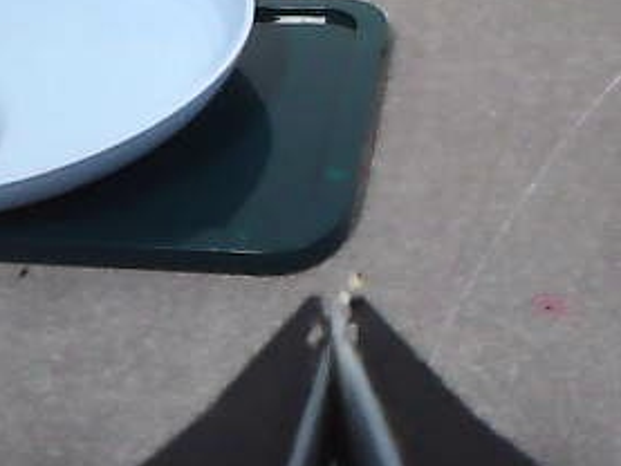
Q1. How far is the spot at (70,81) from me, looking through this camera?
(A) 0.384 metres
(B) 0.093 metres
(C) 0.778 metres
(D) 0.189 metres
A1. (A)

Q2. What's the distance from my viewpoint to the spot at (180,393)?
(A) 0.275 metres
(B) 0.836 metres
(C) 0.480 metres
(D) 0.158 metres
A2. (A)

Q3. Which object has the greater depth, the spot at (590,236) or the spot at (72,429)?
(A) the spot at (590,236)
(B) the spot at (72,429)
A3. (A)

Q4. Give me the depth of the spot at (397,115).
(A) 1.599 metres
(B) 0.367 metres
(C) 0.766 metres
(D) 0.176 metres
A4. (B)

